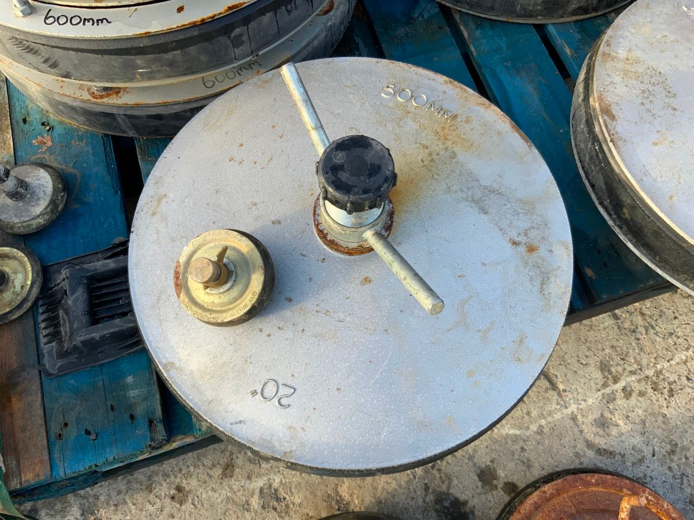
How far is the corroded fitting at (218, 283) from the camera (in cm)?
56.5
